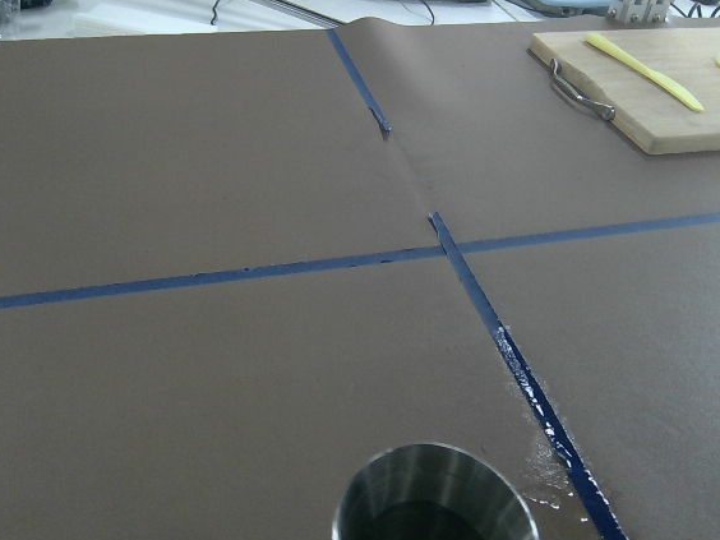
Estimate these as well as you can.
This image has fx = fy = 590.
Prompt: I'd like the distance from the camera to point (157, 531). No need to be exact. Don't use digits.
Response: twenty-five centimetres

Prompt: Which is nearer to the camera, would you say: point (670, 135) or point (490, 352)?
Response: point (490, 352)

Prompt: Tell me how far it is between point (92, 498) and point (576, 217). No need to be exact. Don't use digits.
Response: thirty-five centimetres

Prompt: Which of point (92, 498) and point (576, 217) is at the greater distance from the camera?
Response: point (576, 217)

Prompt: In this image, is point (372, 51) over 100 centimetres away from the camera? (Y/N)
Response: N

